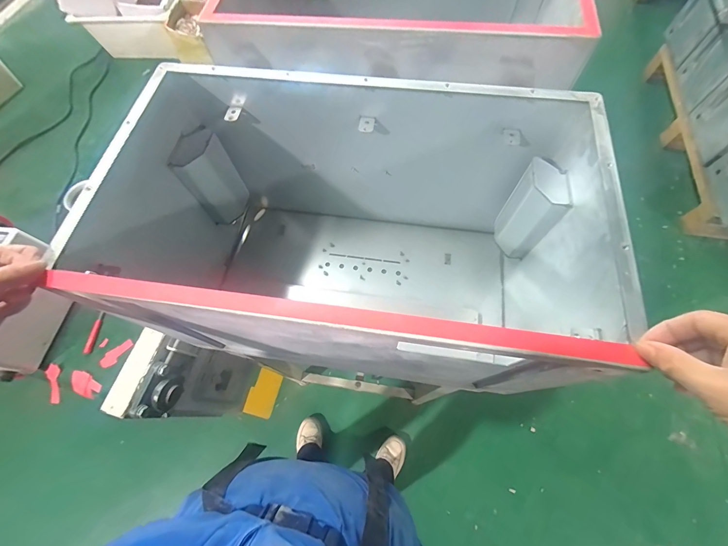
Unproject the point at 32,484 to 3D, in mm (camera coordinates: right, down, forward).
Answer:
(-590, 376, 576)

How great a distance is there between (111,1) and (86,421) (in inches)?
39.51

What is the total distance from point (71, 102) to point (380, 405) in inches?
50.78

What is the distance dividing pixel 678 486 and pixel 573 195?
4.373 feet

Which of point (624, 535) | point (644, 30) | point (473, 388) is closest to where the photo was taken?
point (473, 388)

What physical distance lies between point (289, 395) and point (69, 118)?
3.481ft

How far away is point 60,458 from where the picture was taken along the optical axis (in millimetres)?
600

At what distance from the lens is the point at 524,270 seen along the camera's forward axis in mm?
523

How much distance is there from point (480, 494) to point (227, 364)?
0.95m

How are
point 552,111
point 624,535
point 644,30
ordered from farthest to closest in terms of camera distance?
point 644,30
point 624,535
point 552,111

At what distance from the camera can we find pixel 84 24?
848mm

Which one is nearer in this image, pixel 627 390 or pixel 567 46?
pixel 567 46

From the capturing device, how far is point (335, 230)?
25.90 inches

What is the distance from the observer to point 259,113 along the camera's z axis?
47.1cm

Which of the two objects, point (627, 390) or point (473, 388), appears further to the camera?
point (627, 390)

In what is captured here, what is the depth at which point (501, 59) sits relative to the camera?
17.17 inches

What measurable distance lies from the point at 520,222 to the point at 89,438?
87.0 centimetres

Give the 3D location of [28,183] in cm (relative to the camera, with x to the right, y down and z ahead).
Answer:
(-84.7, -22.6, 81.8)

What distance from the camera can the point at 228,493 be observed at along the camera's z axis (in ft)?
1.28

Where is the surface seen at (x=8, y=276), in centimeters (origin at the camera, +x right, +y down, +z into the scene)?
(-29.8, 0.3, 27.2)

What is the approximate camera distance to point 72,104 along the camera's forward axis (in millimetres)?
835

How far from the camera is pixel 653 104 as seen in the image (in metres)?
1.72

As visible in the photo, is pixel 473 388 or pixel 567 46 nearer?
pixel 567 46
